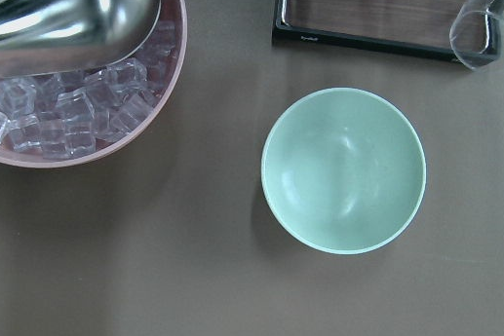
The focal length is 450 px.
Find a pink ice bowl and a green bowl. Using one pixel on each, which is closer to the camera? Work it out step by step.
Pink ice bowl: pixel (40, 132), depth: about 34.8 cm
Green bowl: pixel (343, 169), depth: about 40.9 cm
Comparison: 34.8 < 40.9
Closer to the camera: pink ice bowl
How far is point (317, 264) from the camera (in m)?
0.411
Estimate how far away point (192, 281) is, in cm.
40.2
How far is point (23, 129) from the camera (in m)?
0.345
